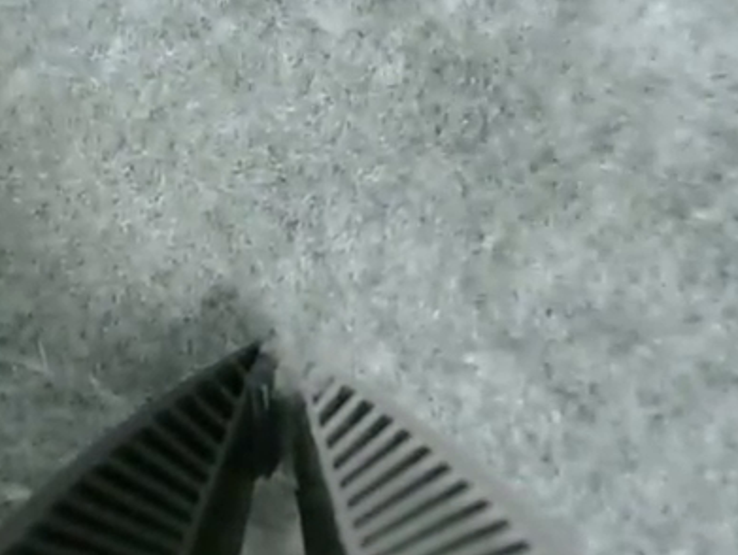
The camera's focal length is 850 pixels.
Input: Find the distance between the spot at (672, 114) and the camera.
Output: 12.5 centimeters.
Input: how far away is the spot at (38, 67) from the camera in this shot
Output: Depth: 14.4 centimeters.
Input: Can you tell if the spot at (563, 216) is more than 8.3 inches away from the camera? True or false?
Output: False
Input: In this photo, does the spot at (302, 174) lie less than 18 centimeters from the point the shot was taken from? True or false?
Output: True
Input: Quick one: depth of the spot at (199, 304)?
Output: That's 14.0 centimeters.
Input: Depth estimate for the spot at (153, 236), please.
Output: The camera is 14.1 centimeters from the spot at (153, 236).
